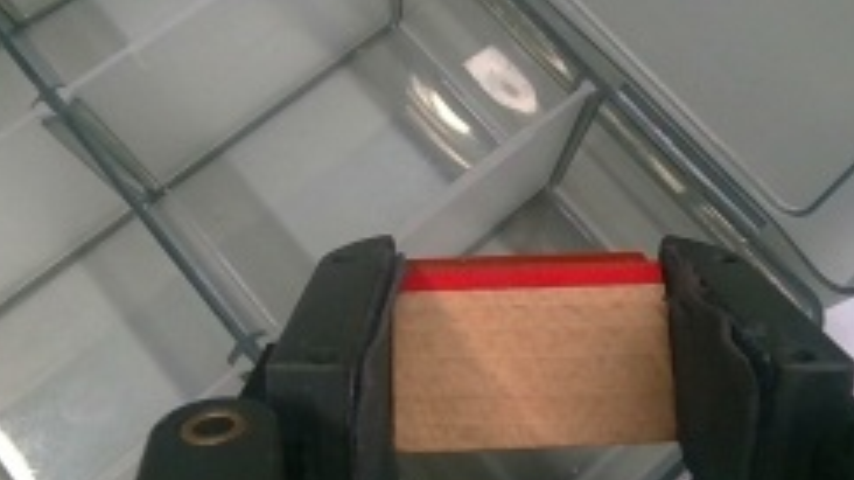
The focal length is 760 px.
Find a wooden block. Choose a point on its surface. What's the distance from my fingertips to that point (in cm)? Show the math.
Where the fingertips would meet: at (524, 293), depth ≈ 11.2 cm
Wooden block: at (530, 334), depth ≈ 8.5 cm
Ahead = object depth - fingertip depth = 8.5 - 11.2 = -2.7 cm
Right of the fingertips ≈ -0.1 cm
Down from the fingertips ≈ 0.3 cm
Straight-line distance = √(ahead² + right² + down²) = √((-2.7)² + (-0.1)² + 0.3²) = 2.7 cm
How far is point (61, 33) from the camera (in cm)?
15.7
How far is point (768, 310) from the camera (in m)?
0.075
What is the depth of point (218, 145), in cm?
15.1
